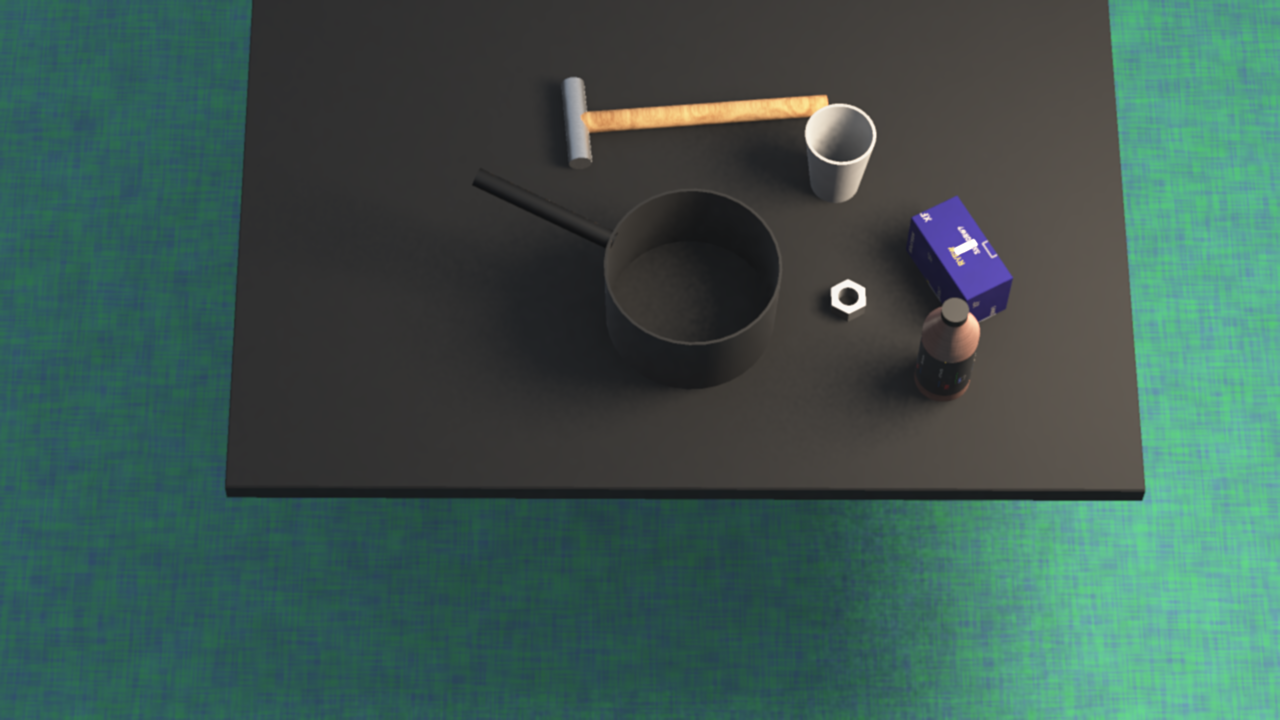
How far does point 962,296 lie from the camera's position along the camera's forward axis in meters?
3.99

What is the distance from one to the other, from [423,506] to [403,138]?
2.086 feet

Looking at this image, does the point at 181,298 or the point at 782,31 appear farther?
the point at 181,298

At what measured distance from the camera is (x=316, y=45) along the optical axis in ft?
13.84

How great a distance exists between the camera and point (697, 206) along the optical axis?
4.03m

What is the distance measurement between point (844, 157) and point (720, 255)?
19.4 centimetres

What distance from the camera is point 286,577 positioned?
14.955 feet

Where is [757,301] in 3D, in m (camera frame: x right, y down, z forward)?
(0.135, -0.067, 4.063)

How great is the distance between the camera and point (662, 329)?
4044 millimetres

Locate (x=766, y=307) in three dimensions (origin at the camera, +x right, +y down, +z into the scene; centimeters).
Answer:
(14.5, -6.0, 406.0)

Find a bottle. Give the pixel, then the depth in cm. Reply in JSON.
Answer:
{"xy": [947, 351], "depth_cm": 390.9}

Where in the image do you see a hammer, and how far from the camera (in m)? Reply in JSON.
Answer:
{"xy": [667, 116], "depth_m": 4.152}

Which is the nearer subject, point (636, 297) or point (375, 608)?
point (636, 297)

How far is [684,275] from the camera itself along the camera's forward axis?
407.7 centimetres

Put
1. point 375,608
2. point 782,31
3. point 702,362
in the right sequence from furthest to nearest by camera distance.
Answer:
point 375,608 → point 782,31 → point 702,362

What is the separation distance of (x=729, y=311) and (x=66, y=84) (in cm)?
127.1

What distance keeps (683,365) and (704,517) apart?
0.68m

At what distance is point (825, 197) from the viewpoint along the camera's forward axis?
4.12 meters

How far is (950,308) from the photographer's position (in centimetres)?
388.4
